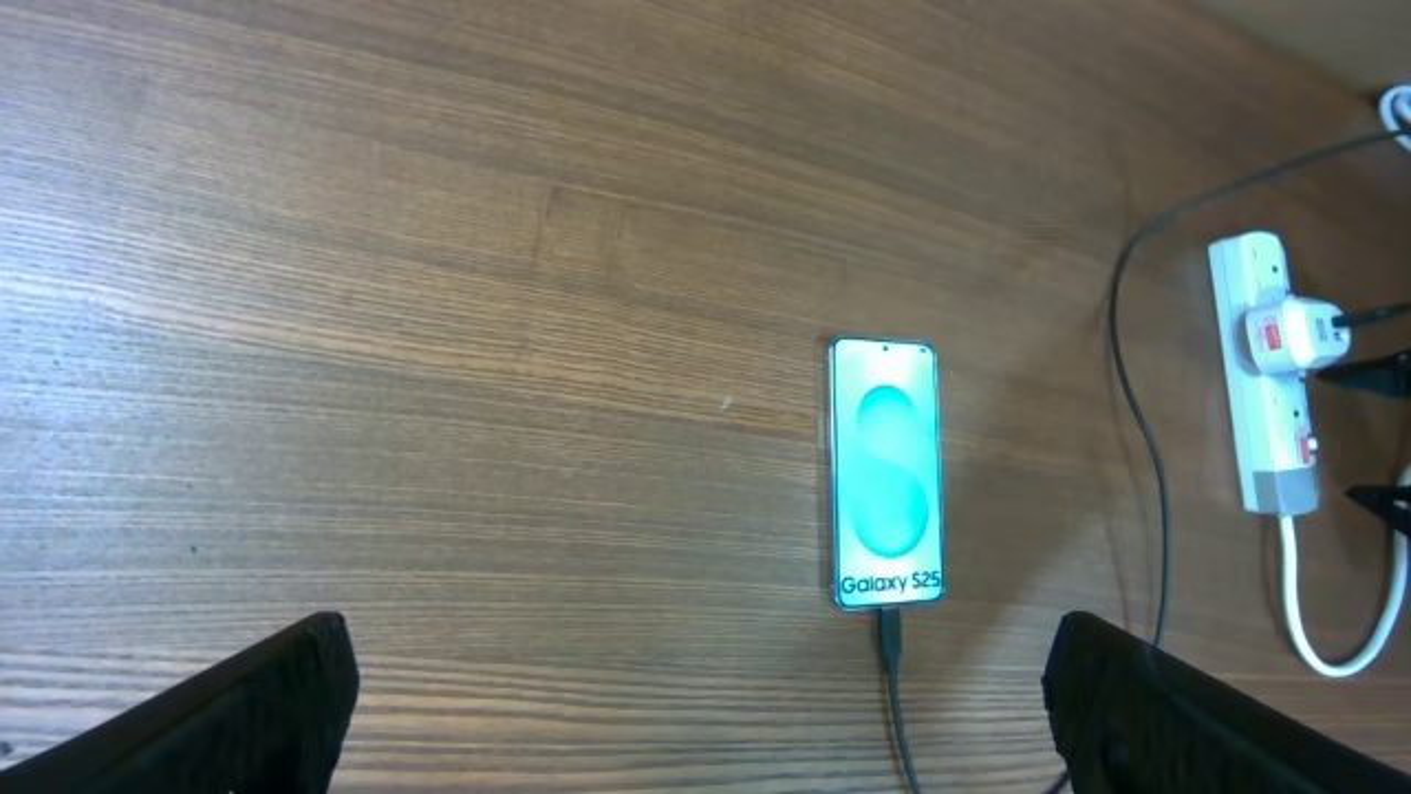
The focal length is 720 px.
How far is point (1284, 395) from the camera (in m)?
0.508
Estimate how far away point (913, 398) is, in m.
0.404
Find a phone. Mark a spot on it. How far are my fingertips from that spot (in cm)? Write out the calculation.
Where the fingertips would meet: at (699, 651), depth: about 9.5 cm
Phone: at (885, 371), depth: about 39.8 cm
Forward = object depth - fingertip depth = 39.8 - 9.5 = 30.3 cm
Right of the fingertips: about 10.0 cm
Down from the fingertips: about -4.9 cm
Distance = sqrt(forward^2 + right^2 + down^2) = sqrt(30.3^2 + 10.0^2 + (-4.9)^2) = 32.3 cm
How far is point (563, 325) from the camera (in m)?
0.342
